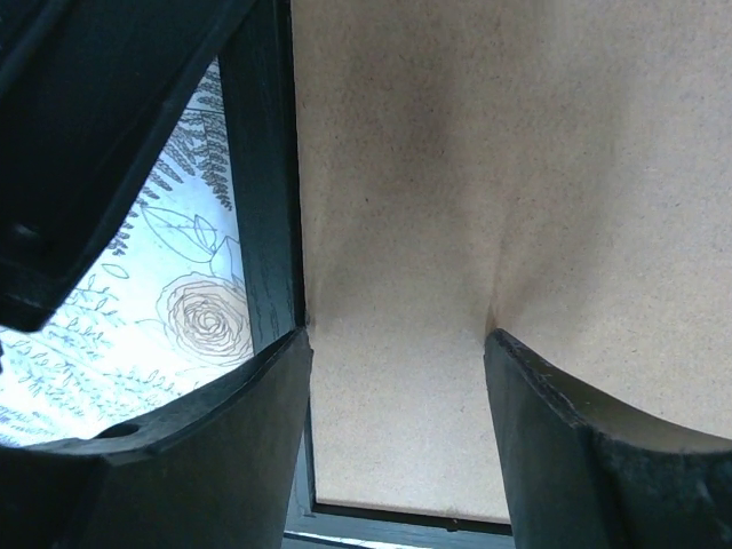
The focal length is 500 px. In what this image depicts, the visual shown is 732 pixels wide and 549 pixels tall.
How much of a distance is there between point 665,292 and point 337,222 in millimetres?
94

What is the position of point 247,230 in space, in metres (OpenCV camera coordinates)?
(-0.034, -0.013, 0.145)

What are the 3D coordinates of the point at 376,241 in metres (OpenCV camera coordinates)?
(0.003, -0.009, 0.142)

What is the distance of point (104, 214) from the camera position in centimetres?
9.0

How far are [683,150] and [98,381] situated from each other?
212 mm

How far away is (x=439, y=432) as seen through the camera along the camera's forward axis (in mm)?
172

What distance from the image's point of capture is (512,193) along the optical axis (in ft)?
0.422

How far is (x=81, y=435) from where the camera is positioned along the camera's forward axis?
216 mm

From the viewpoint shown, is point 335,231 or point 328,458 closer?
point 335,231

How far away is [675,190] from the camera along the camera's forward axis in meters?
0.119

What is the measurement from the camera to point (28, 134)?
8.2cm

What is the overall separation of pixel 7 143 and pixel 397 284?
3.80 inches

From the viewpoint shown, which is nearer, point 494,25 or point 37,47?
point 37,47

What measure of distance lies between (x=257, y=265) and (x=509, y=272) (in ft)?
0.243

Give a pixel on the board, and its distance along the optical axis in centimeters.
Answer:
(596, 137), 11.7 centimeters

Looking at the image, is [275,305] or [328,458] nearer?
[275,305]

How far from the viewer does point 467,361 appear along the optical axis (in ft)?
0.515

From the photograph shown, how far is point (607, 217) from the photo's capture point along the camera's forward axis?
12.6cm
